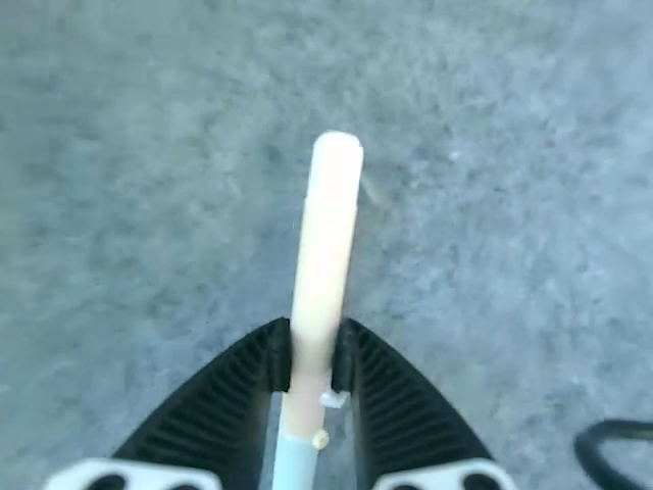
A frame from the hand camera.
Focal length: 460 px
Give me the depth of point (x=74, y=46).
around 13.1 cm

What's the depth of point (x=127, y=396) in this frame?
around 16.6 cm

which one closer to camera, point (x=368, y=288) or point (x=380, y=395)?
point (x=380, y=395)

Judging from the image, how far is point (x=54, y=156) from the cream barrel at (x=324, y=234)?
around 9.3 cm

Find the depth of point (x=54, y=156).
around 14.4 cm

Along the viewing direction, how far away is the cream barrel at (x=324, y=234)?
around 11.6 cm

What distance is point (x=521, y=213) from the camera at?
around 11.9 cm

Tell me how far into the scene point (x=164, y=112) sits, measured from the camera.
around 13.2 cm

